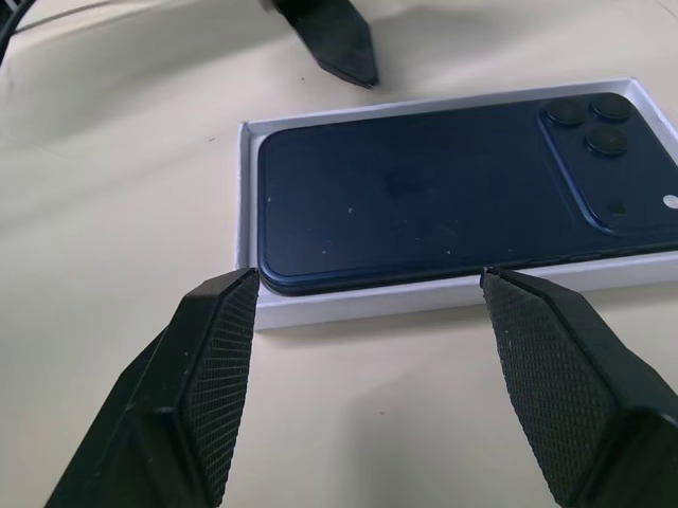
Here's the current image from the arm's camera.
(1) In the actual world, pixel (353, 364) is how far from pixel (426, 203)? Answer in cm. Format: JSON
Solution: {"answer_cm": 6.5}
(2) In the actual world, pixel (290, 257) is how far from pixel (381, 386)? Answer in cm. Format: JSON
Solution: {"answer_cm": 5.4}
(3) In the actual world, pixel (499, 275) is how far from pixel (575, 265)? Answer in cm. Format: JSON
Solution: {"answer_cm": 6.7}
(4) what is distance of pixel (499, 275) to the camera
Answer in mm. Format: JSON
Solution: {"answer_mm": 95}
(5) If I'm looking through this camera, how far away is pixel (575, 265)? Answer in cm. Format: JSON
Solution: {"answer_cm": 14.3}
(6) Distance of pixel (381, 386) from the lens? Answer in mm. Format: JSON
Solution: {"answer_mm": 139}
